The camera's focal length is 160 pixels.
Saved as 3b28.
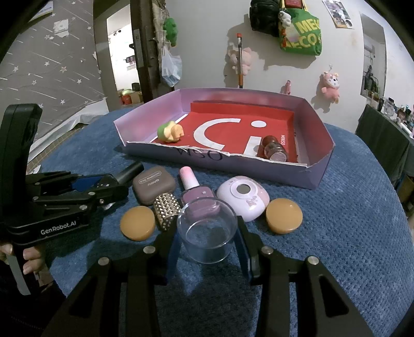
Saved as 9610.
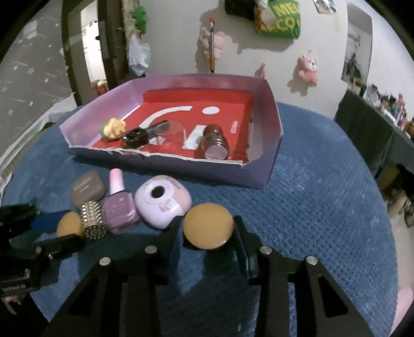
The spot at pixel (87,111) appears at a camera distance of 0.219 m.
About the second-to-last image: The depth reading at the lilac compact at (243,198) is 0.144 m.
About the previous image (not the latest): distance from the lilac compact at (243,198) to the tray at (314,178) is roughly 0.096 m
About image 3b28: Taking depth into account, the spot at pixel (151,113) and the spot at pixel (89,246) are 0.277 m apart.
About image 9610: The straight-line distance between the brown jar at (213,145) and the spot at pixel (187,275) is 0.129 m.
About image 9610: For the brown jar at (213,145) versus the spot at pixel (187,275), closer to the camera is the spot at pixel (187,275).
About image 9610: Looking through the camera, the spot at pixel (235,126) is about 0.239 m away.
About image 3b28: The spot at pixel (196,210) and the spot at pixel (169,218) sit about 0.043 m from each other.
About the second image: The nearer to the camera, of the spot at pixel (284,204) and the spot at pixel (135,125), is the spot at pixel (284,204).
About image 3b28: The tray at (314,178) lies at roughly 0.157 m from the camera.
